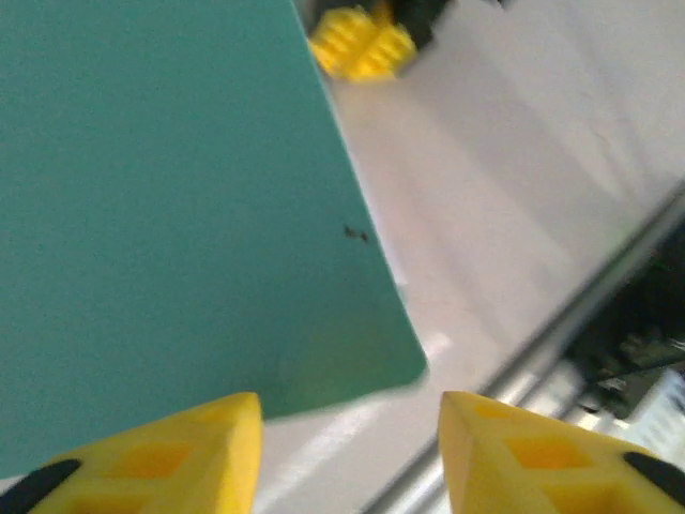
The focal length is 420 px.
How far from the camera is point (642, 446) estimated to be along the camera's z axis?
0.310 meters

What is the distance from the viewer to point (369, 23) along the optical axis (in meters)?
0.220

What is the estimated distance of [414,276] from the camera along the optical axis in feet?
0.903

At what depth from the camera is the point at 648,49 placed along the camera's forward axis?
0.374m

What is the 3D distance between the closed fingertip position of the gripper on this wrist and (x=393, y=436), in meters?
0.181

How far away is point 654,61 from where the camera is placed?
37.4 centimetres

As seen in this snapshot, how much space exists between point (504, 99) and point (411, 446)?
25.7 centimetres

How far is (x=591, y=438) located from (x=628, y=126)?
37.6cm

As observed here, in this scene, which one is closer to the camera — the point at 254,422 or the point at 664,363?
the point at 254,422

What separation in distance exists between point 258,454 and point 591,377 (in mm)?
288

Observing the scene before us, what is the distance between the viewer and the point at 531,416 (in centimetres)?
7.6

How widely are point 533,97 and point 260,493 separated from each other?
334mm

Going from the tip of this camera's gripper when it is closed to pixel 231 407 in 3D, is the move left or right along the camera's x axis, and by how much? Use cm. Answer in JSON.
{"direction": "left", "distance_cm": 2.3}

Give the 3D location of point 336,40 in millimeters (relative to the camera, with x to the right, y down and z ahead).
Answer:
(-4, -120, 232)

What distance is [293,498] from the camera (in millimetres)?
234

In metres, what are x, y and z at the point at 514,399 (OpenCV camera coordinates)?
(0.115, 0.096, 0.281)

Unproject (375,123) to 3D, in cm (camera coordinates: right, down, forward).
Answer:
(2.1, -8.9, 28.2)

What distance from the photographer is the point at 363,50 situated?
0.239 meters

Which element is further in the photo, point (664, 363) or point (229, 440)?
point (664, 363)

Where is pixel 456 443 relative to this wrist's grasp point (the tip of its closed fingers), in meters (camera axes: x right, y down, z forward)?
(0.021, 0.002, -0.012)

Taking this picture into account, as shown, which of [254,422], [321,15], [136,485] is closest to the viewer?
[136,485]

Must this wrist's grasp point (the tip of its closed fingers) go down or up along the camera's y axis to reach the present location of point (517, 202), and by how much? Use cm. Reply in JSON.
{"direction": "up", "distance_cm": 7.4}

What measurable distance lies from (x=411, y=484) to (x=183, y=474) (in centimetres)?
22.6

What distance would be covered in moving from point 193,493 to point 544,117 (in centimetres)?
35.3

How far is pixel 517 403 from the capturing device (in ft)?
0.921

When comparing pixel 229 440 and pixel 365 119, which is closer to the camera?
pixel 229 440

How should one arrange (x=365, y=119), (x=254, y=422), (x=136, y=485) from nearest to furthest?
(x=136, y=485) → (x=254, y=422) → (x=365, y=119)
